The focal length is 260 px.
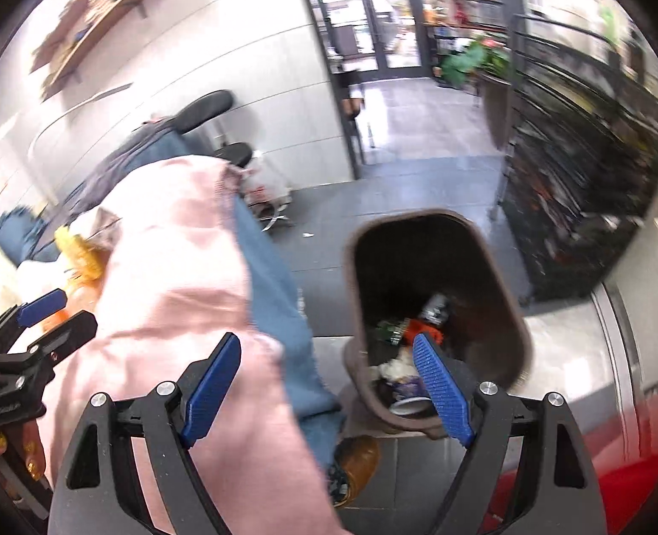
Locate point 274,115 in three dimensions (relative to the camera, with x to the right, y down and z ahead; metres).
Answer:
(-0.262, -0.735, 1.095)

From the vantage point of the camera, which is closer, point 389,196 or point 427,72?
point 389,196

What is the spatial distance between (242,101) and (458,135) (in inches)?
67.05

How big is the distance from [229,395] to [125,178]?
0.505m

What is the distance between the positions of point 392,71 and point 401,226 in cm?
419.9

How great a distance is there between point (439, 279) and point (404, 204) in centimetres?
78.0

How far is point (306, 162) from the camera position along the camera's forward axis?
1316 mm

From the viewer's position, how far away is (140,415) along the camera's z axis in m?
0.058

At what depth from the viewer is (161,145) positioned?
2.859ft

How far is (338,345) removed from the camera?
2.787ft

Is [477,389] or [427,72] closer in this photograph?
[477,389]

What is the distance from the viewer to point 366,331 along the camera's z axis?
0.587 m

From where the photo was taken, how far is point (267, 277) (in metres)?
0.427

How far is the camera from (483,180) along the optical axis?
45.92 inches

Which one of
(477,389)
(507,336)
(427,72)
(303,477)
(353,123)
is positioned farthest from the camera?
(427,72)

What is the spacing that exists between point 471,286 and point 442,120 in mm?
2322

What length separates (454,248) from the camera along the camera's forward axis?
0.404 m

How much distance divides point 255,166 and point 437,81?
136.04 inches

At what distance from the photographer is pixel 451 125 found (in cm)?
191.9

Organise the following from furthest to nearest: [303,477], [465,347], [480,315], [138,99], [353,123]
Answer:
[353,123]
[138,99]
[465,347]
[480,315]
[303,477]

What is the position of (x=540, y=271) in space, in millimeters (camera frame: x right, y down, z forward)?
(697, 11, 655)

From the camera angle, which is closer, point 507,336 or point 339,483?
point 507,336

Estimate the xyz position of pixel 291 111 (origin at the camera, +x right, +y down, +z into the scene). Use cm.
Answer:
(-18.1, -74.3, 107.8)
